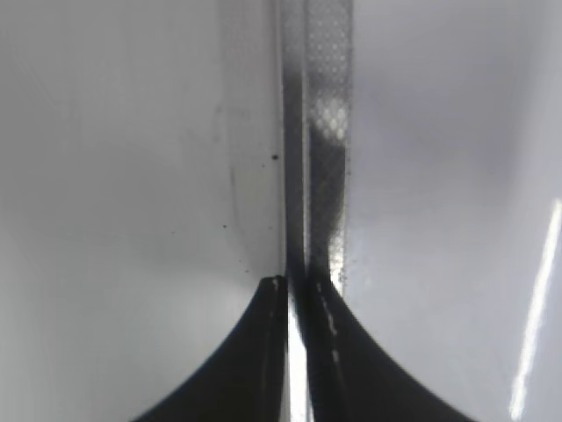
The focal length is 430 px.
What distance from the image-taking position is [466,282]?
13.0 cm

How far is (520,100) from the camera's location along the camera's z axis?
0.111m

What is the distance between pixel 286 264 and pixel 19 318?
8.0 cm

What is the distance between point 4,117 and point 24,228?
30 mm

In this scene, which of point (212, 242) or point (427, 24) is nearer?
point (427, 24)

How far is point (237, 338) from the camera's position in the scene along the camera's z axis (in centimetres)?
8.6

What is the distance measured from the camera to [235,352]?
0.266 feet

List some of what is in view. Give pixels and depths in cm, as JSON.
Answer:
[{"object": "silver frame strip", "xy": [318, 132], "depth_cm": 11.2}]

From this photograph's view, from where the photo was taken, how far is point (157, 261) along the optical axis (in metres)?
0.124

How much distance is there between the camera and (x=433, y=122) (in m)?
0.112

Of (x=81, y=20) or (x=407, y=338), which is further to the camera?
(x=407, y=338)

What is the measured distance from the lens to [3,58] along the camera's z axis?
4.02 inches

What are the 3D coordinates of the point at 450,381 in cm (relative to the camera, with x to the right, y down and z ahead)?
(5.6, 6.1, 14.3)

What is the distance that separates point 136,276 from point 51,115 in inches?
1.91

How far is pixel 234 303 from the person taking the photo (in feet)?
0.427

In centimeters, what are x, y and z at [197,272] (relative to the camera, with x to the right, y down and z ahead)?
(-2.5, 2.2, 12.6)

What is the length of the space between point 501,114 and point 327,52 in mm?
48
